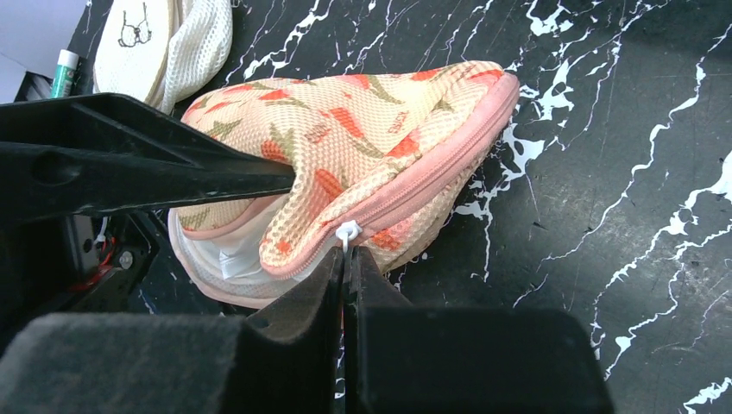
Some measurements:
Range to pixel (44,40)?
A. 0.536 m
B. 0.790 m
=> A. 0.536 m
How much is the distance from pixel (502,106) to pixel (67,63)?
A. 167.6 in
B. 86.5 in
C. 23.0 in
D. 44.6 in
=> C. 23.0 in
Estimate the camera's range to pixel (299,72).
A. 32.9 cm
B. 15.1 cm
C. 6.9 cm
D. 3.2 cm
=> A. 32.9 cm
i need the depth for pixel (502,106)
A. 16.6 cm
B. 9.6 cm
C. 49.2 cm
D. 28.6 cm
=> A. 16.6 cm
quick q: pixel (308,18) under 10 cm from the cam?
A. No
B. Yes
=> A. No
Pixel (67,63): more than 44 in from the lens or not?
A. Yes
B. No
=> B. No
